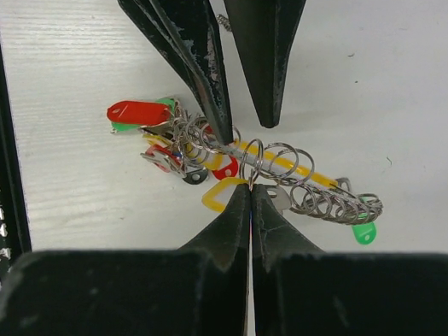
> How should the gripper move sideways to get away from the red tag located at (128, 112): to the left or to the right?
(A) right
(B) left
A
> Would moving the gripper ahead by 22 centimetres leave its fingertips short of the red tag located at (128, 112)?
(A) No
(B) Yes
A
> From the red tag located at (128, 112) to the green-tagged key located at (118, 127): what is the 3D move in camera-relative left/right, up/down and forward/back?
0.8 centimetres to the left / 1.1 centimetres down / 0.1 centimetres forward
